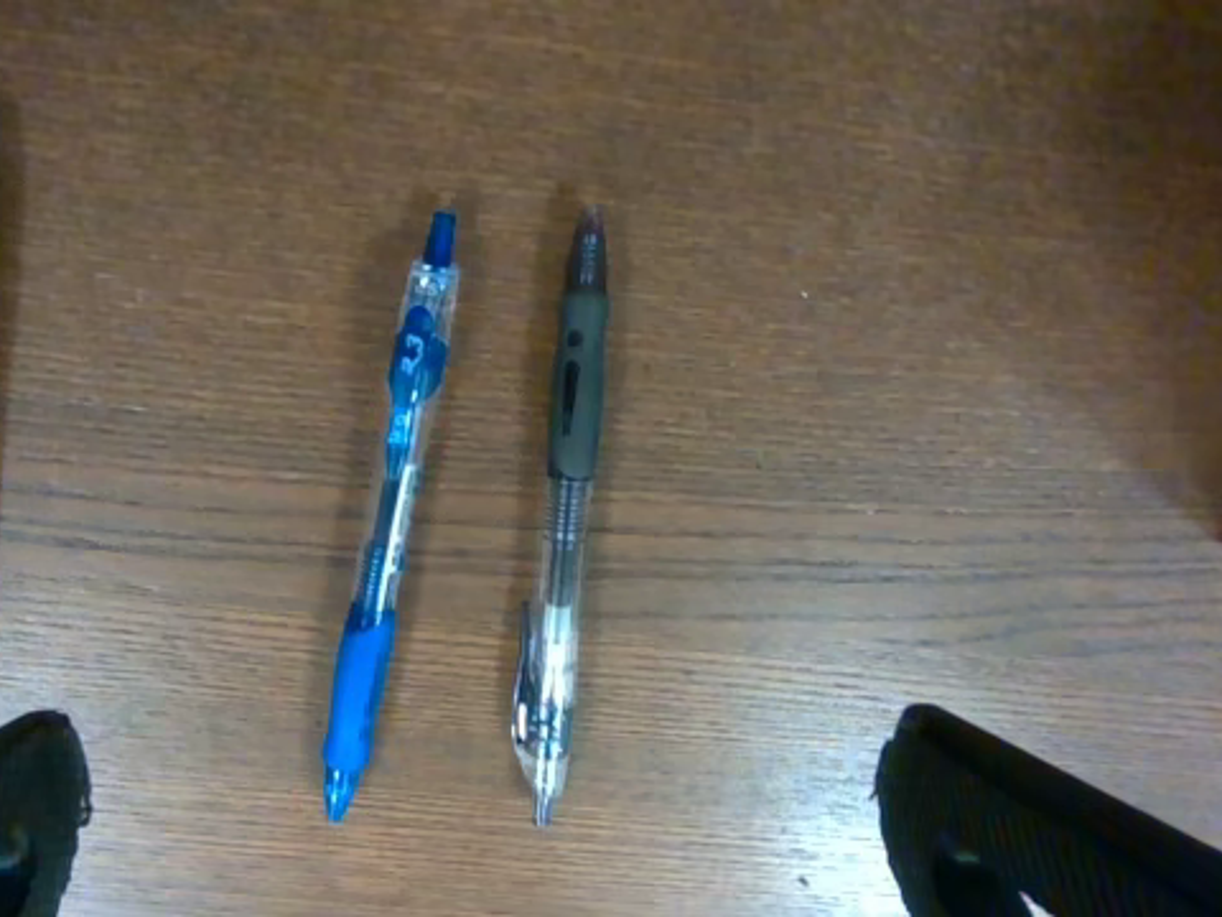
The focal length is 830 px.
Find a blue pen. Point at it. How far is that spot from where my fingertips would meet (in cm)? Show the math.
Where the fingertips would meet: pixel (485, 753), depth ≈ 9.5 cm
Blue pen: pixel (431, 281), depth ≈ 17.0 cm
Forward = object depth - fingertip depth = 17.0 - 9.5 = 7.5 cm
Right of the fingertips ≈ -1.2 cm
Down from the fingertips ≈ -7.1 cm
Straight-line distance = √(forward² + right² + down²) = √(7.5² + (-1.2)² + (-7.1)²) = 10.4 cm
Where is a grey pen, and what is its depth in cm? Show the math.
Pixel: (551, 632)
Opposite edges: (534, 816), (589, 207)
Span in pixels = √((589 - 534)² + (816 - 207)²) = 611 px
Physical span ≈ 14.3 cm
Distance from the camera = focal length · physical span / span in pixels = 830 · 14.3 / 611 = 19.4 cm
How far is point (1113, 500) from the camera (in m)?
0.196
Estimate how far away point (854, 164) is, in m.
0.178
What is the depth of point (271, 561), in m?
0.193
